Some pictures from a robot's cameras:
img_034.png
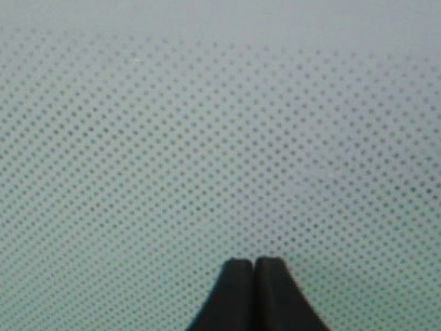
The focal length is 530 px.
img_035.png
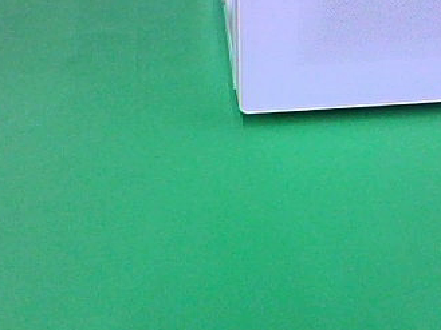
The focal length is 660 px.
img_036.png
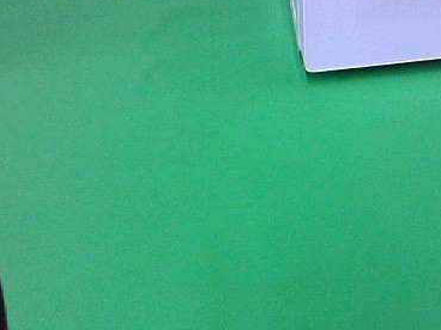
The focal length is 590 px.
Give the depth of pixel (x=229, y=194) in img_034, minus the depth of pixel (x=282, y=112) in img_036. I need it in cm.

-32.4 centimetres

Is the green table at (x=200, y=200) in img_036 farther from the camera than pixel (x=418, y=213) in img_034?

yes

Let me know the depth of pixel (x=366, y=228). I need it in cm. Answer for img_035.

about 43.5 centimetres

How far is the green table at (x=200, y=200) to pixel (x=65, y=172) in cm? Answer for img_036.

about 11.2 centimetres

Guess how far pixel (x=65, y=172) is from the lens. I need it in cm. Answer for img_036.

about 46.1 centimetres

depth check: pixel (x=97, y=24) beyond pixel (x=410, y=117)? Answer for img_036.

yes

